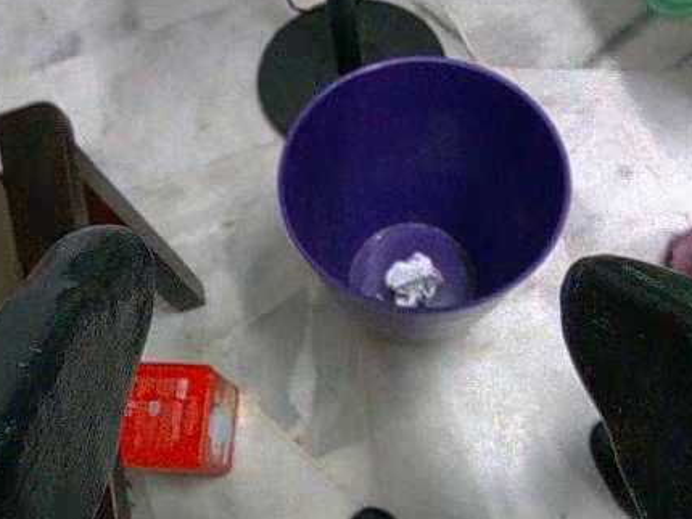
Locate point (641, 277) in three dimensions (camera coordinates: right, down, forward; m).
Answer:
(0.039, 0.002, 0.087)

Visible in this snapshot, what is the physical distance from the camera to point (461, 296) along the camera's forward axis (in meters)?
0.821

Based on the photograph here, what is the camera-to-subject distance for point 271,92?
95.1cm

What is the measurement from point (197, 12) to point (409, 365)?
656mm

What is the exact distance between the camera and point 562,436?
0.773 m

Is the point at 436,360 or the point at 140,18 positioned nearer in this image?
the point at 436,360

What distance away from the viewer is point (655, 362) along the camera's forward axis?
0.081 metres

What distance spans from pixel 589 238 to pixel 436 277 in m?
0.214

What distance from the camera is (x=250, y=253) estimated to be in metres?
0.885

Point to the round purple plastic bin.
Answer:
(425, 195)

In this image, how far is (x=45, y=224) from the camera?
45.9cm

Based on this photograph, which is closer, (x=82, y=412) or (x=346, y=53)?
(x=82, y=412)

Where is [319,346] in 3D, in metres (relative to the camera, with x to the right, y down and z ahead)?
(-0.035, 0.110, 0.834)

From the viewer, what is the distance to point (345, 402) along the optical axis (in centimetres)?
80.8

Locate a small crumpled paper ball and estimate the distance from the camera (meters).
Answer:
[409, 280], 0.808 meters

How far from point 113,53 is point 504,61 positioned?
1.993 ft

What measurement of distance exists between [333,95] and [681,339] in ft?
1.920

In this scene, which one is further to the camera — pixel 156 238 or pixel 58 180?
pixel 156 238

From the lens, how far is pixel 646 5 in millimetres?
983
